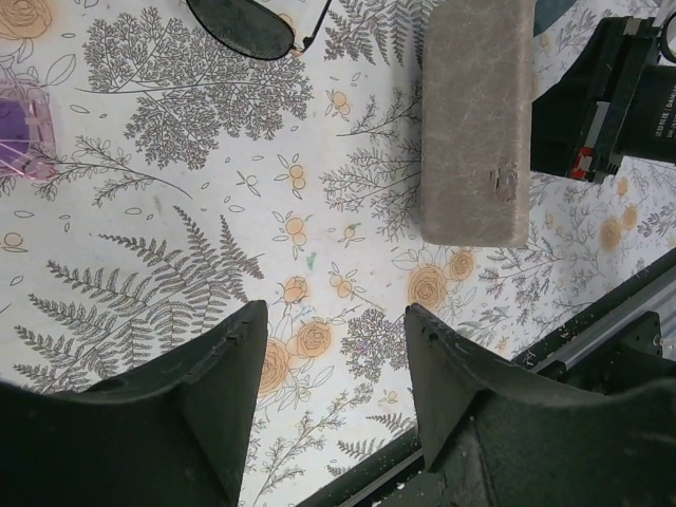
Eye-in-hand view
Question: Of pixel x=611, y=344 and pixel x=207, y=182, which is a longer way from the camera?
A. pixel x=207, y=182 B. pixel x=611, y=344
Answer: B

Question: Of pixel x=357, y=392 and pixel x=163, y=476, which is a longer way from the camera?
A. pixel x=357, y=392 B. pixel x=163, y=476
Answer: A

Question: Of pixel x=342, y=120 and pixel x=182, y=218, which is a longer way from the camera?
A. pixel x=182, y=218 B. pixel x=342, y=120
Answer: B

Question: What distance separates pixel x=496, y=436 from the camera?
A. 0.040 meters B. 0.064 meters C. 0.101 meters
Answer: B

